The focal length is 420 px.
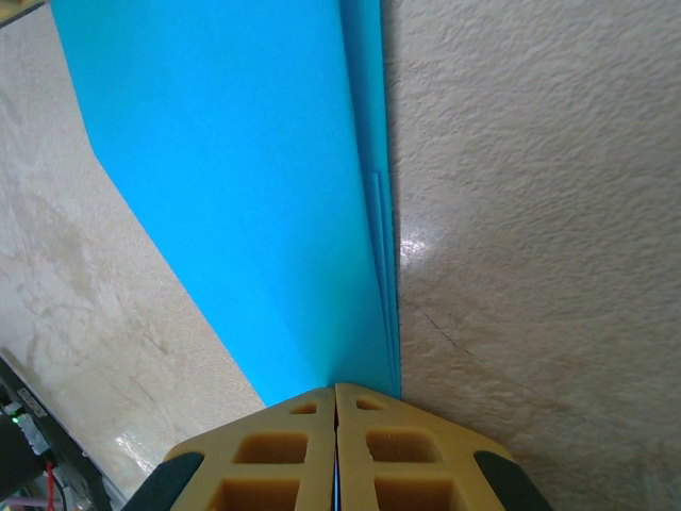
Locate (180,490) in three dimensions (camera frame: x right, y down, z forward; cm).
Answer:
(-2.1, 3.1, 5.5)

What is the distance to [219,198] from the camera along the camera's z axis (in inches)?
3.73

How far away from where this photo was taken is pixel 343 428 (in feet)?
0.232

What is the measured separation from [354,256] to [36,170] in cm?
14.5

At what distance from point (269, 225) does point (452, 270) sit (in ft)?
0.132

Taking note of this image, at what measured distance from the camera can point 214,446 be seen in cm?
6.6

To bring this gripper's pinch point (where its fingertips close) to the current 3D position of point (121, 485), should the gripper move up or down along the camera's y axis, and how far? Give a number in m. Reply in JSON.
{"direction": "down", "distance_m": 0.121}

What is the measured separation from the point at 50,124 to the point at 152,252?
2.25 inches

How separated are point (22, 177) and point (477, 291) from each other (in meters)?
0.186

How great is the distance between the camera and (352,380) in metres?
0.089

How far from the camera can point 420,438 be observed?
71 mm

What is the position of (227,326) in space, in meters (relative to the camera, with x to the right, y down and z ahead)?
(-0.030, 0.020, 0.113)

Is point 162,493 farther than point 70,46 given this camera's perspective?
No

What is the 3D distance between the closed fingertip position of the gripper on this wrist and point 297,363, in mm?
14

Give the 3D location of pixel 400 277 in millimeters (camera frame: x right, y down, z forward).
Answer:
(11, 4, 71)

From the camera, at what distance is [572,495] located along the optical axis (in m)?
0.066

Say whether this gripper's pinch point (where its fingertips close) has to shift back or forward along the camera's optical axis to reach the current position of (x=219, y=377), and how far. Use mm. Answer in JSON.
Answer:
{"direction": "forward", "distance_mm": 33}

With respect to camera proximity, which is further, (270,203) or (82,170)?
(82,170)

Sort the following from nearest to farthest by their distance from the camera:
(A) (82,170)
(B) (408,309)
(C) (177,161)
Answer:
(B) (408,309) < (C) (177,161) < (A) (82,170)

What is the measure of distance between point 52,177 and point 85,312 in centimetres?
6.5

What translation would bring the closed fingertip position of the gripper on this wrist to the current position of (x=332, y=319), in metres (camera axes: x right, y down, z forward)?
(-0.002, -0.020, -0.008)

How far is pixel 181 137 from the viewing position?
0.312 ft

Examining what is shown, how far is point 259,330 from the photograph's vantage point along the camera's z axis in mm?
104

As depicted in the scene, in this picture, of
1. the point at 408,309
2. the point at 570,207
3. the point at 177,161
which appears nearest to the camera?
the point at 570,207

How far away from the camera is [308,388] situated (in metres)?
0.100

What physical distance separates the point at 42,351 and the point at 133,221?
21.5cm

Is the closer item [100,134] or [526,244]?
[526,244]
